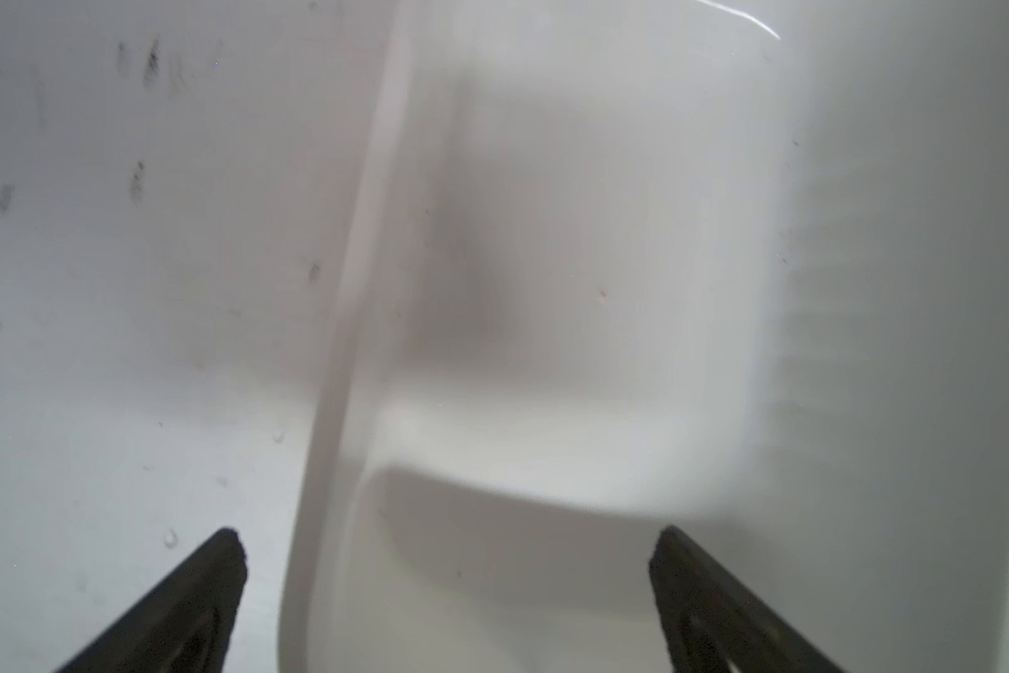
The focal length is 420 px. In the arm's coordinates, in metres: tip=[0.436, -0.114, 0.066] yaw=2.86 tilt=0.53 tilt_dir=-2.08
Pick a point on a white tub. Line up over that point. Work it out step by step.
White tub: at (692, 305)
Where the gripper would land: (421, 472)
Offset right in the picture ≈ 0.099 m
Offset up in the picture ≈ 0.054 m
Picture right, in the arm's axes = (cos(yaw), sin(yaw)) = (cos(2.86), sin(2.86)) = (-0.961, 0.278)
Picture up, in the arm's axes = (-sin(yaw), cos(yaw)) = (-0.278, -0.961)
Move = offset right × picture right + offset up × picture up = 0.099 × (-0.961, 0.278) + 0.054 × (-0.278, -0.961) = (-0.110, -0.024) m
Goal = tip + move = (0.436, -0.114) + (-0.110, -0.024) = (0.326, -0.138) m
Distance to move = √((-0.110)² + (-0.024)²) = 0.113 m
Lined up before moving (within 0.02 m)? 0.113 ≥ 0.02, so no
